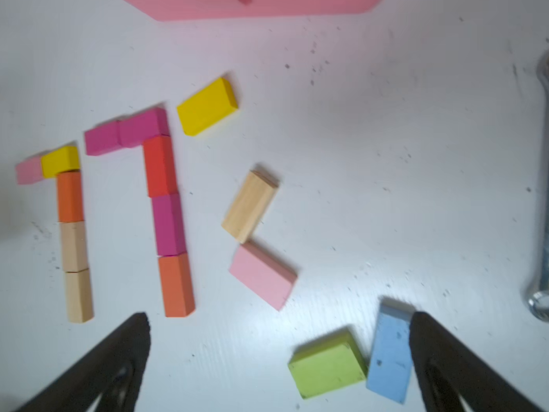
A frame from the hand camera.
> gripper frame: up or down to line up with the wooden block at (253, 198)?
Down.
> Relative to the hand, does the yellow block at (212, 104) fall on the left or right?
Left.
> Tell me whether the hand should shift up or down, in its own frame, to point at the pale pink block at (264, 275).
Down.
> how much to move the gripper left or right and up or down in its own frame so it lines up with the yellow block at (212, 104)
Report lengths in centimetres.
Left: 6.3 cm and up: 3.7 cm.
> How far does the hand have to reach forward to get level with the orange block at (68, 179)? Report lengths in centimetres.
Around 24.1 cm.
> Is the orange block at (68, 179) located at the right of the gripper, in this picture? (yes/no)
No.
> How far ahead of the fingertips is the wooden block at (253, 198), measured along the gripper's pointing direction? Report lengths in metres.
Around 0.148 m.
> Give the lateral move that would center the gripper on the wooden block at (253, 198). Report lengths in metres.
Left: 0.021 m.
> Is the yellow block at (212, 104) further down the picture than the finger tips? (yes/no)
No.
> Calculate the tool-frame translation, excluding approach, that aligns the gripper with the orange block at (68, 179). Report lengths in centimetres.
Left: 27.0 cm and down: 6.1 cm.
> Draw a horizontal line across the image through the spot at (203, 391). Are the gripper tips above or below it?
Above.
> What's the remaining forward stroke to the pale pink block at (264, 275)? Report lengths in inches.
Around 4.6 in.
